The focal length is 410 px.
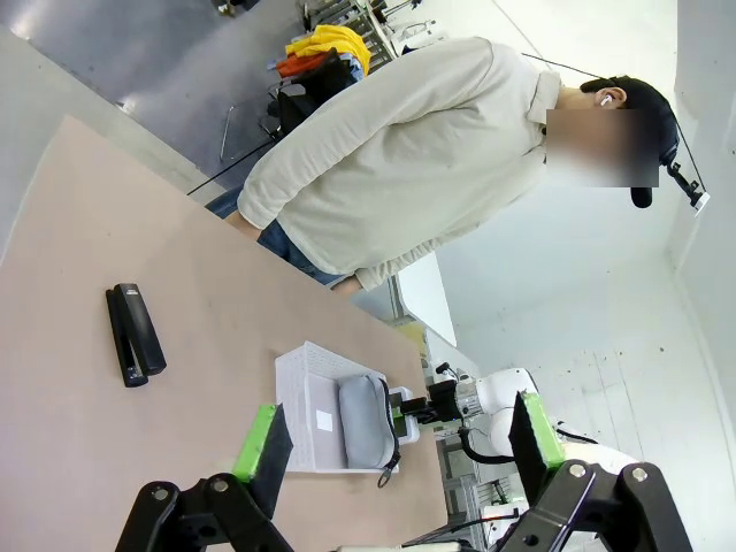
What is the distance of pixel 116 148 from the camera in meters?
0.500

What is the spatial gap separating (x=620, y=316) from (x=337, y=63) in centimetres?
305.6

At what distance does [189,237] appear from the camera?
0.599 m

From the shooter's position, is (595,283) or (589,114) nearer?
(589,114)

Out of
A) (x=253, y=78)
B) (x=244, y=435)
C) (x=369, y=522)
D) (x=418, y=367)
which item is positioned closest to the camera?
(x=244, y=435)

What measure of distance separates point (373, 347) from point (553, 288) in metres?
3.089

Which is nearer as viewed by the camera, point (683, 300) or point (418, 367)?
point (418, 367)

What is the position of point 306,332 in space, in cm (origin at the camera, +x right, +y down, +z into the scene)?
(-13.9, 7.1, 80.9)

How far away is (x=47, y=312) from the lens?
352mm

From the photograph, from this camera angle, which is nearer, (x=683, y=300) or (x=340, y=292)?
(x=340, y=292)

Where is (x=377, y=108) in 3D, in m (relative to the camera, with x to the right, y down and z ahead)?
(0.002, -0.312, 0.640)

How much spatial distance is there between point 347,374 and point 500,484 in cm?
201.5

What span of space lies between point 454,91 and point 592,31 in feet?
9.516

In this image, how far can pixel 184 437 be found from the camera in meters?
0.472

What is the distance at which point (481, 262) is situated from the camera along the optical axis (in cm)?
337.6

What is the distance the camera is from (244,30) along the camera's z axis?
7.891 feet

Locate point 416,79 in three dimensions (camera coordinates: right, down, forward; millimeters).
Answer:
(66, -357, 617)

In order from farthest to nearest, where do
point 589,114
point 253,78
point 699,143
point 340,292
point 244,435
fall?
point 253,78
point 699,143
point 340,292
point 589,114
point 244,435

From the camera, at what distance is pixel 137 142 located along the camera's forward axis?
1.346 meters

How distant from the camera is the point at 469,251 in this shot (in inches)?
127.70

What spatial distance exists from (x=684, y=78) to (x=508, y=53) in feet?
6.379

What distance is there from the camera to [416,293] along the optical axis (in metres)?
1.561

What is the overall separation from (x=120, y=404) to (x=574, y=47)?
11.539 ft
